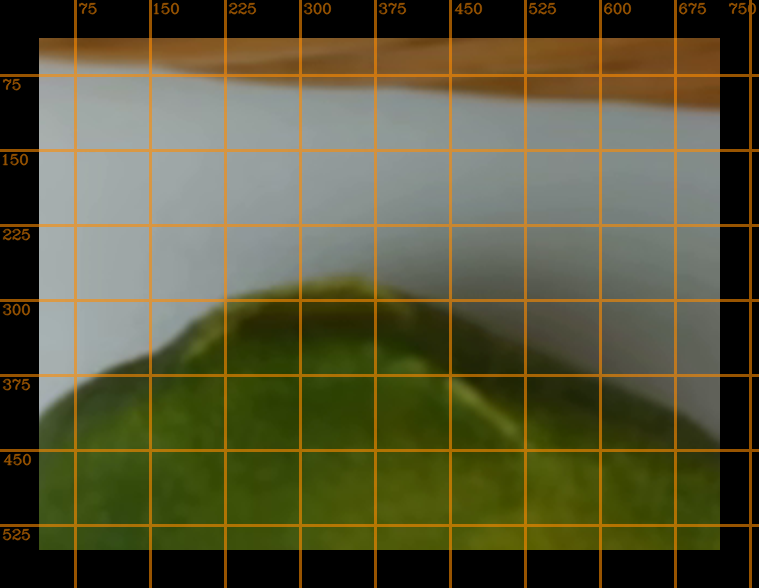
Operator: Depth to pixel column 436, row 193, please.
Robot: 5.9 inches or so.
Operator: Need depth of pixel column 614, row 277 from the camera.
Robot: 5.9 inches from the camera.
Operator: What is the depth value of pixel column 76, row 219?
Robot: It's roughly 5.9 inches from the lens.
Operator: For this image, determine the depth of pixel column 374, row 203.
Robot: 5.9 inches or so.
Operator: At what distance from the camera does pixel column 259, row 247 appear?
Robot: 5.9 inches or so.
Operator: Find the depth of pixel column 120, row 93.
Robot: The depth is 6.0 inches.
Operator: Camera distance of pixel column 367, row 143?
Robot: That's 5.9 inches.
